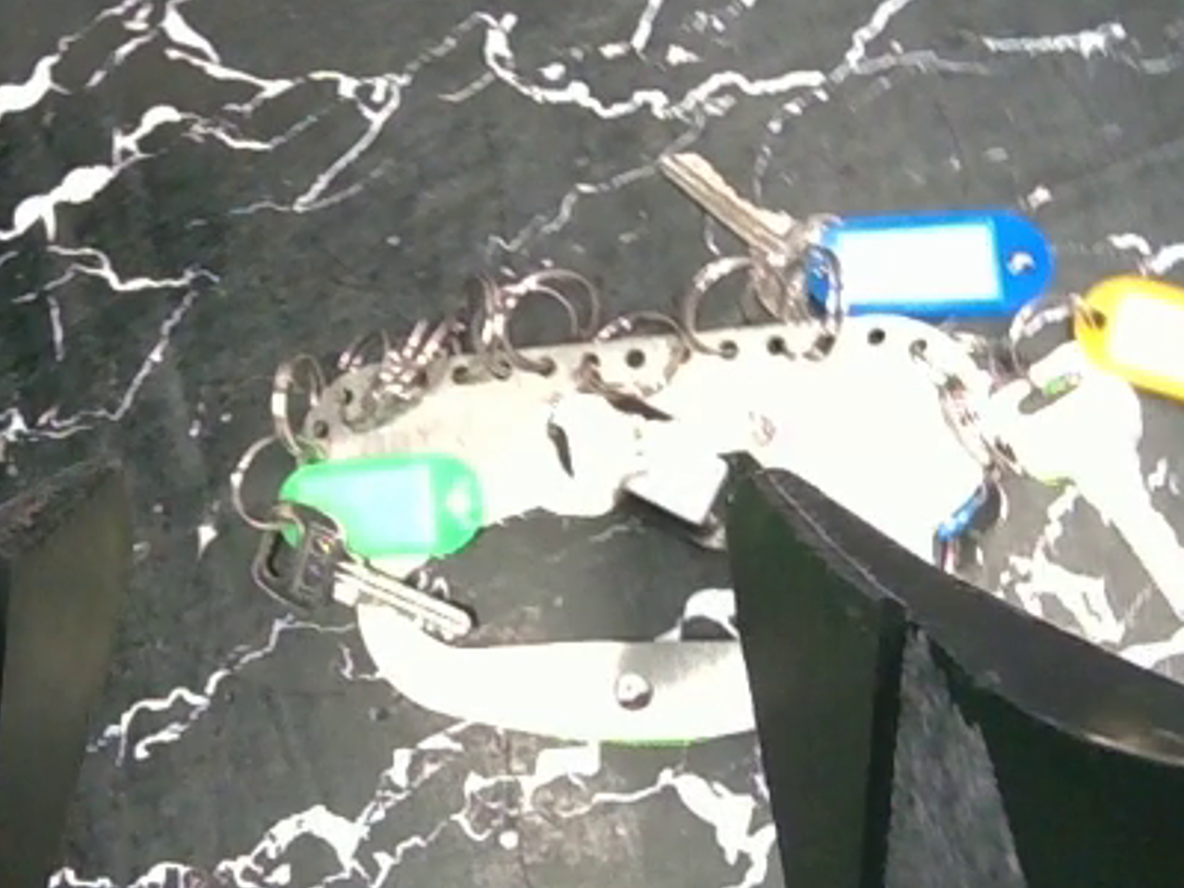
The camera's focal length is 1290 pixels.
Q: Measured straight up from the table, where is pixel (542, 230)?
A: 0.0cm
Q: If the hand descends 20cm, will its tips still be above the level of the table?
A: no
